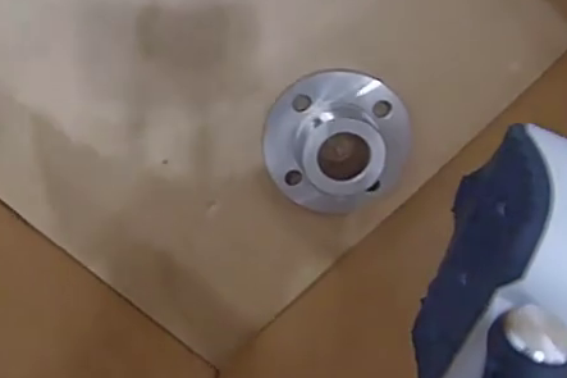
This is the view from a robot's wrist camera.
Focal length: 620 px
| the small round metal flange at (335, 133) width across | 6 centimeters. |
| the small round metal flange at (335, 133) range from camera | 23 centimeters. |
